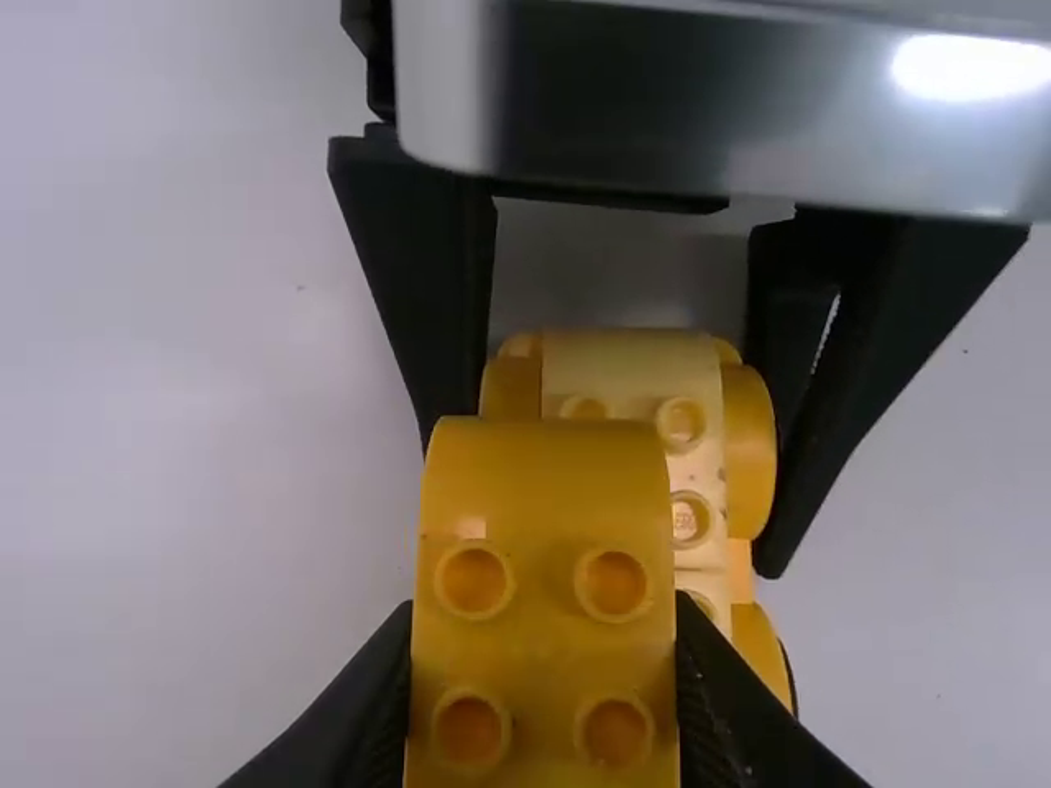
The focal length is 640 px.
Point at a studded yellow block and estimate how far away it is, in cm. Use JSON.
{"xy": [546, 608], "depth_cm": 7.6}
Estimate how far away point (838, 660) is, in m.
0.138
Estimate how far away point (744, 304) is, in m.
0.160
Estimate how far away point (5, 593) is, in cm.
14.1
